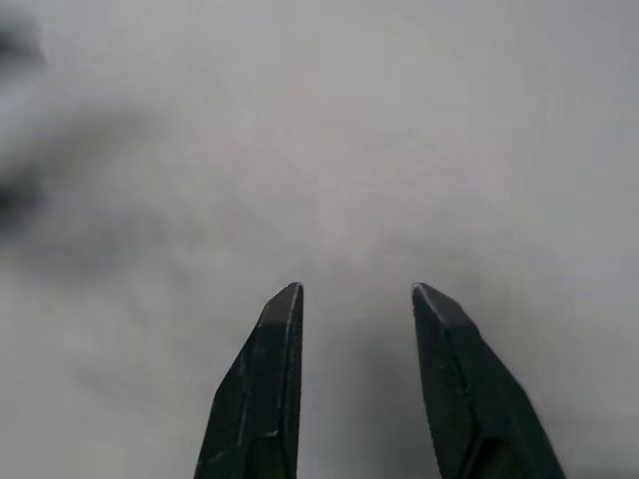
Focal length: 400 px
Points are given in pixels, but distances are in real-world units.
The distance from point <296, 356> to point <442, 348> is 29 millimeters.
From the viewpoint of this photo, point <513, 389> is 68 millimeters away.
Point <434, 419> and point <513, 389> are 18 millimeters apart.
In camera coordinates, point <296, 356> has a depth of 76 millimeters.
